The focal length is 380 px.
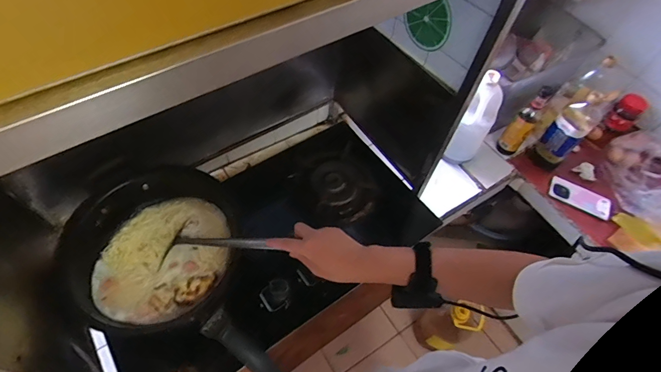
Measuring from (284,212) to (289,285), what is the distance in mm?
208

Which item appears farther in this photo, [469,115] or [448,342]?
[448,342]

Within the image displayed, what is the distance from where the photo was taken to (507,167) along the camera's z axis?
106.5 cm

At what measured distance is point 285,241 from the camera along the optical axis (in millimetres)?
558

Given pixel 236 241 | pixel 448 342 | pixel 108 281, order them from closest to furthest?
pixel 236 241, pixel 108 281, pixel 448 342

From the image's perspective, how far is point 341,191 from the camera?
2.908 feet

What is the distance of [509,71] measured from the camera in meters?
1.131

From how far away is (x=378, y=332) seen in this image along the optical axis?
4.495ft

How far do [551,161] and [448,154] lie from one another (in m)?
0.279

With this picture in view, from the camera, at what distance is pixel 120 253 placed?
2.347ft

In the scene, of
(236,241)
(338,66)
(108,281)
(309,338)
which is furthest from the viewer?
(338,66)

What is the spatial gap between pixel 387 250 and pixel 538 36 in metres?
1.066

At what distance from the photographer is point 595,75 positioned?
951 millimetres

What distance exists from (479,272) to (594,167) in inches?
31.64

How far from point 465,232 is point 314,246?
1077 millimetres

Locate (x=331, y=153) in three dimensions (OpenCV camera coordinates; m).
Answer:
(0.002, -0.080, 0.928)

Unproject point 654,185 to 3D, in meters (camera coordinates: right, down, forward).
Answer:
(0.889, -0.002, 1.036)

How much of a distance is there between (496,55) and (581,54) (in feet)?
0.687

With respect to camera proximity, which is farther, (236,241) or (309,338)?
(309,338)

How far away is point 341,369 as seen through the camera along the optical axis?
132.5 cm

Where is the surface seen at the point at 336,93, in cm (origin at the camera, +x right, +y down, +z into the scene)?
(1.5, -24.8, 101.2)

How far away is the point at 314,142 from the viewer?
0.912m

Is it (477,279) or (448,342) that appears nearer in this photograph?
(477,279)
